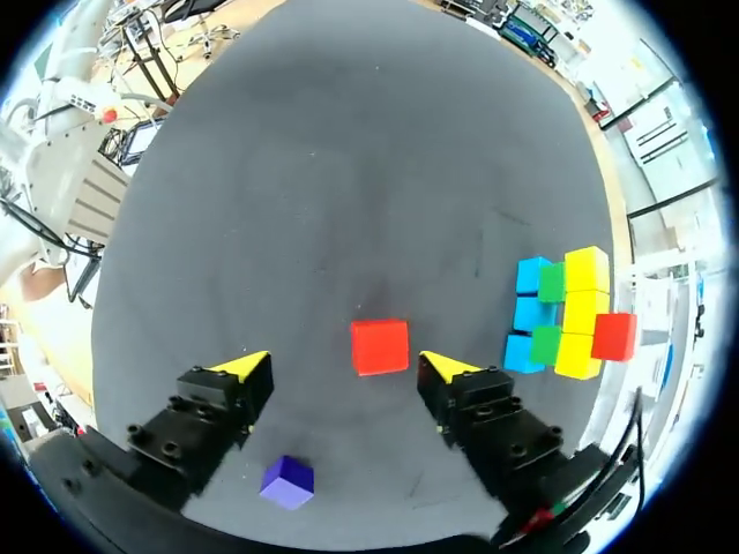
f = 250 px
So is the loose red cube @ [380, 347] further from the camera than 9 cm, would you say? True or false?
true
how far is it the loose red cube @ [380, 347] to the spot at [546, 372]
about 19.9 cm
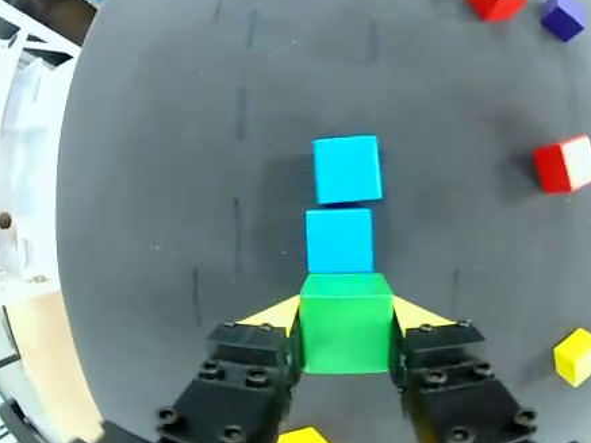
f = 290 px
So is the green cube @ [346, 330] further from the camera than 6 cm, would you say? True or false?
true
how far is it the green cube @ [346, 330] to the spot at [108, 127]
about 22.9 cm
